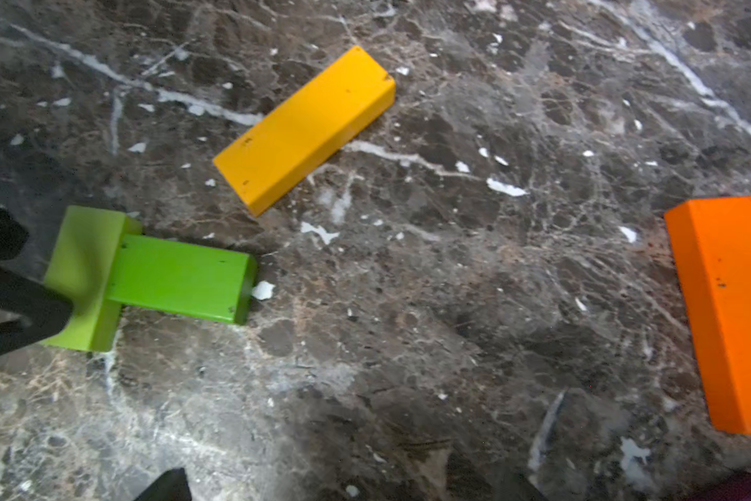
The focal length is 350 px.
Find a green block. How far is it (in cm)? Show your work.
Pixel: (170, 276)
Opposite edges: (113, 267), (251, 290)
Apparent size = sqrt((251 - 113)^2 + (290 - 267)^2) = 140 px
Physical size: about 6.2 cm
Depth = focal length * physical size / apparent size = 350 * 6.2 / 140 = 15.5 cm
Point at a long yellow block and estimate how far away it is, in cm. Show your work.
Pixel: (288, 144)
Opposite edges: (233, 189), (383, 67)
Apparent size = sqrt((383 - 233)^2 + (189 - 67)^2) = 193 px
Physical size: about 9.0 cm
Depth = focal length * physical size / apparent size = 350 * 9.0 / 193 = 16.3 cm
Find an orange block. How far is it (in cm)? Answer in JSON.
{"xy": [709, 231], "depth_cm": 14.6}
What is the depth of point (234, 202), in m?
0.18
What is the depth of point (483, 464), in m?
0.15
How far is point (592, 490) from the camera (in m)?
0.14
